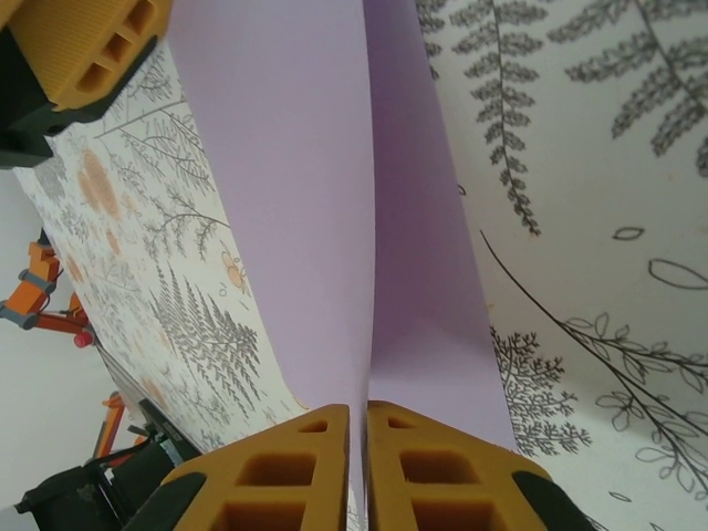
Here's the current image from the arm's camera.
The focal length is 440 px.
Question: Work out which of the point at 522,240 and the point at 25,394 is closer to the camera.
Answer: The nearer one is the point at 522,240.

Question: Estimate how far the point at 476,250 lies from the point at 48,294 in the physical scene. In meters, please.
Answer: Around 0.732m.

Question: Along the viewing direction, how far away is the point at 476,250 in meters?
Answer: Approximately 0.091m.

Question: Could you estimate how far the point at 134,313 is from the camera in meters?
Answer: About 0.368m.

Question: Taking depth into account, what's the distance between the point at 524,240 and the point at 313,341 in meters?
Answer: The distance is about 0.097m.

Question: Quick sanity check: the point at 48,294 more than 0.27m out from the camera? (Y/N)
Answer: Y.

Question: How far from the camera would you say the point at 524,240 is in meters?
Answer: 0.082m.

